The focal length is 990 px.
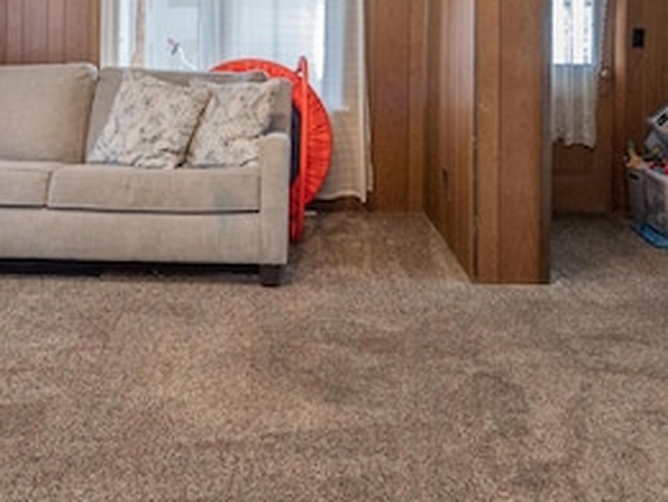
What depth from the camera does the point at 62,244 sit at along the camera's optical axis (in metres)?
4.41

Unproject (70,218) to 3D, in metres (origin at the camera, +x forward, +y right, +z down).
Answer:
(4.40, -1.19, -0.15)

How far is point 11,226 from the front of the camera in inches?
173

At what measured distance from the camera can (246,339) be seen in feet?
12.1

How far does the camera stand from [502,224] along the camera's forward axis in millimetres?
4576

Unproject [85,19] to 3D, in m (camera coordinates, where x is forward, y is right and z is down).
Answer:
(5.76, -1.50, -1.39)

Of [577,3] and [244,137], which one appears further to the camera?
[577,3]

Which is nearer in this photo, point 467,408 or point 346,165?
point 467,408

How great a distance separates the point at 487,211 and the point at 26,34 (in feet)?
9.93

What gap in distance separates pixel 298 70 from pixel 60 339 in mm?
2558

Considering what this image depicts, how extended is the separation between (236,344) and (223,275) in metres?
1.05

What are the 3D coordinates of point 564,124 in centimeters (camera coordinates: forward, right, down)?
(617, 143, -80)

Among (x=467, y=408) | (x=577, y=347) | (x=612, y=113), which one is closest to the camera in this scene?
(x=467, y=408)

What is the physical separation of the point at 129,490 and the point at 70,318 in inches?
61.1

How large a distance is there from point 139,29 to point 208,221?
77.9 inches

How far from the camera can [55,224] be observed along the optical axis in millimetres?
4394

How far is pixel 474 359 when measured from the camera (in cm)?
350

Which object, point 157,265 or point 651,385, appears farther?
point 157,265

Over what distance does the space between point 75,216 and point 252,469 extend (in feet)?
7.15

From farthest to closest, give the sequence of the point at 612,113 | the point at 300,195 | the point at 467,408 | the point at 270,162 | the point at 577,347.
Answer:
the point at 612,113, the point at 300,195, the point at 270,162, the point at 577,347, the point at 467,408

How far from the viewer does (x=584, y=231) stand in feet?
18.9

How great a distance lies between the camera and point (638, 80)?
6.17m

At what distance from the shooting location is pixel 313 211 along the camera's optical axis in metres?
5.98
